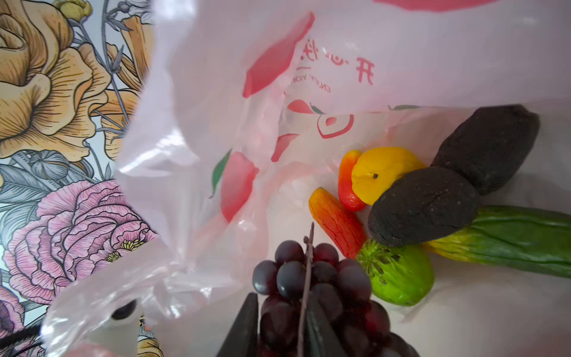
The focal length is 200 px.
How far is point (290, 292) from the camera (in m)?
0.09
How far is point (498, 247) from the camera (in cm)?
15.7
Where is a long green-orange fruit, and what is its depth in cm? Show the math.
Pixel: (504, 226)
Edges: (496, 264), (505, 206)
Size in pixels = √((505 − 496)² + (264 − 206)²) = 59 px
Actual size ≈ 4.5 cm
Distance from the camera = focal length × actual size ÷ size in pixels = 200 × 4.5 ÷ 59 = 15.3 cm
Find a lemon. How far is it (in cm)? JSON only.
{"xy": [383, 164], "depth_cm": 21.6}
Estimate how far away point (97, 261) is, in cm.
43.2
